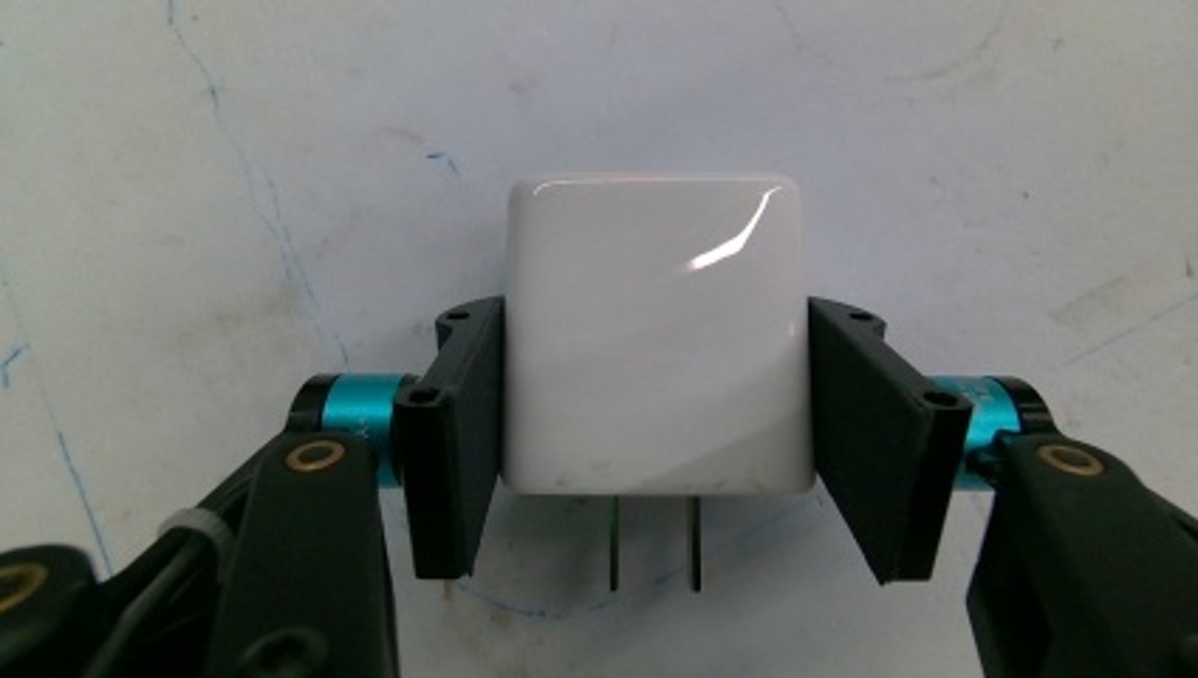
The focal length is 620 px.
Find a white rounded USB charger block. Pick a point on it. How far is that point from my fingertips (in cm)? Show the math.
Where the fingertips would meet: at (651, 379), depth ≈ 11.4 cm
White rounded USB charger block: at (659, 402), depth ≈ 8.1 cm
Forward = object depth - fingertip depth = 8.1 - 11.4 = -3.3 cm
Right of the fingertips ≈ -0.2 cm
Down from the fingertips ≈ 0.1 cm
Total distance = √(forward² + right² + down²) = √((-3.3)² + (-0.2)² + 0.1²) = 3.3 cm
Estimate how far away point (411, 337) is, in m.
0.117
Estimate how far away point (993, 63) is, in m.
0.124
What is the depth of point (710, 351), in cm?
8.2
